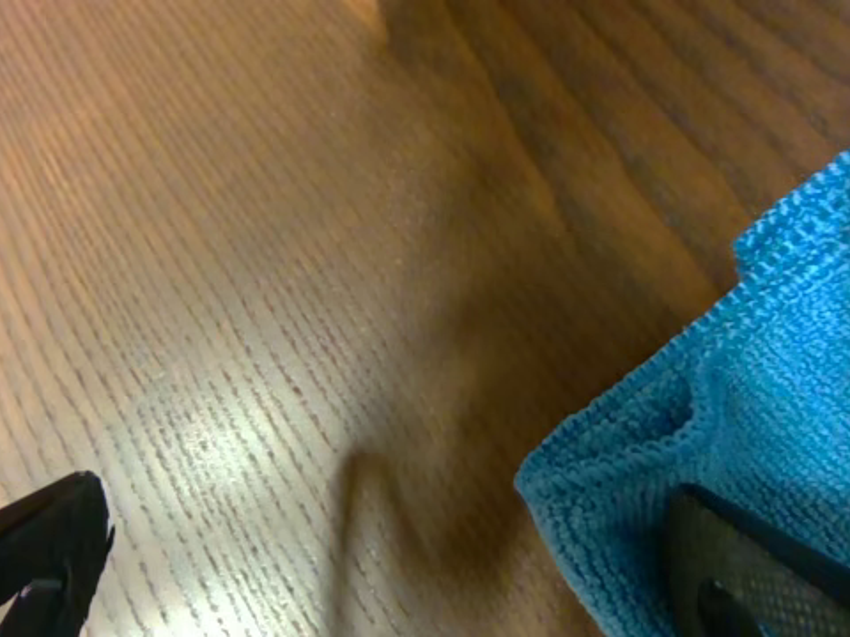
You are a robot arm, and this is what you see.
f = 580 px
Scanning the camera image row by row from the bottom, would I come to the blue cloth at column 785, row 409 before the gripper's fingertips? No.
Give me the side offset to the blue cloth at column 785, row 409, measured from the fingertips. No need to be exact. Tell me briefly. Roughly 3in right for the blue cloth at column 785, row 409.
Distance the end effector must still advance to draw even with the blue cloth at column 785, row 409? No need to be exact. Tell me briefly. About 1in.
